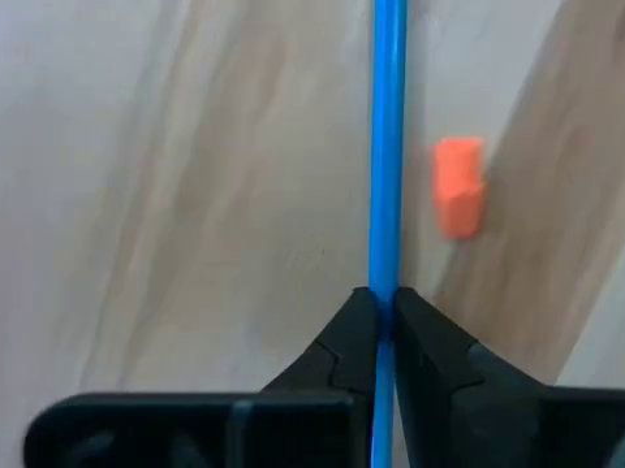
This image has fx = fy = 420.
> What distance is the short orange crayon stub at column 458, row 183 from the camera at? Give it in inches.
4.3 inches.
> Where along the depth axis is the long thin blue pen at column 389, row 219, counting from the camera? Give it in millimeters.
104 millimeters.
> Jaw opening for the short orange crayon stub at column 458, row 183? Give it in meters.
0.014 meters.
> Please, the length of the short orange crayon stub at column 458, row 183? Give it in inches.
1.0 inches.
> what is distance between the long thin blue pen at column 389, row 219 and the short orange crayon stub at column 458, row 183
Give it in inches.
0.8 inches.
